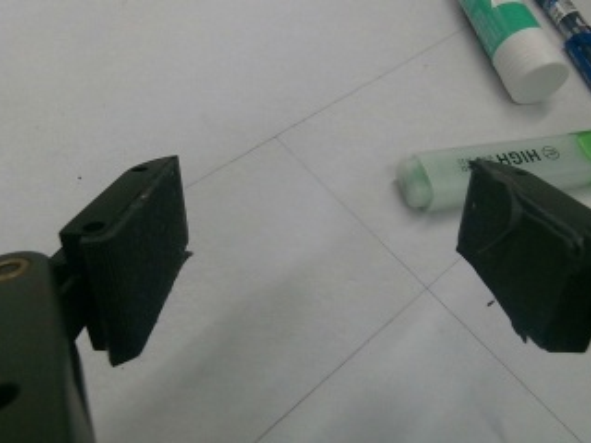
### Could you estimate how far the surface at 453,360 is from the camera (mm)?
136 mm

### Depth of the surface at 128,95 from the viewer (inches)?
7.6 in

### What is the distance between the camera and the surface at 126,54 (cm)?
20.8 cm

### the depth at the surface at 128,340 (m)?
0.080 m

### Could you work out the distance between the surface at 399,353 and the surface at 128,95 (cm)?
16.8 cm

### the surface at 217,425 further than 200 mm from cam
Nope

